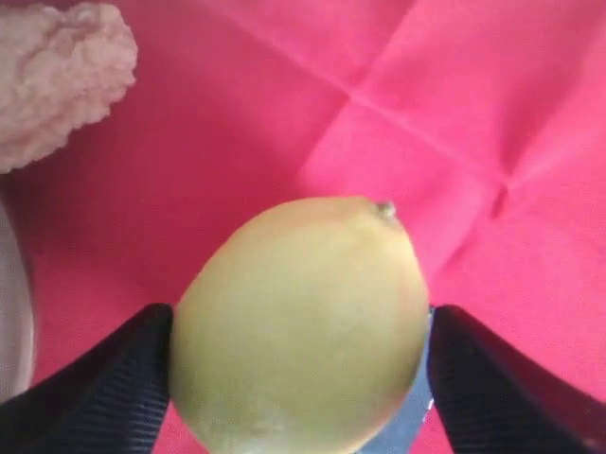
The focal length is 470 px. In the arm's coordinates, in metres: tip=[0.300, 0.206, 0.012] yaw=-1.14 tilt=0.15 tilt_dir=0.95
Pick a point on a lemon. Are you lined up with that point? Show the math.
Lemon: at (303, 323)
Spot straight below the gripper: (307, 340)
Gap right in the picture ≈ 0.000 m
Gap up in the picture ≈ 0.015 m
Picture right, in the arm's axes = (cos(yaw), sin(yaw)) = (cos(-1.14), sin(-1.14)) = (0.418, -0.909)
Picture up, in the arm's axes = (-sin(yaw), cos(yaw)) = (0.909, 0.418)
Move = gap right × picture right + gap up × picture up = 0.000 × (0.418, -0.909) + 0.015 × (0.909, 0.418) = (0.014, 0.006) m
Target = tip + move = (0.300, 0.206) + (0.014, 0.006) = (0.314, 0.212) m
Length of the move = √(0.014² + 0.006²) = 0.015 m
Lined up (within 0.02 m)? 0.015 < 0.02, so yes
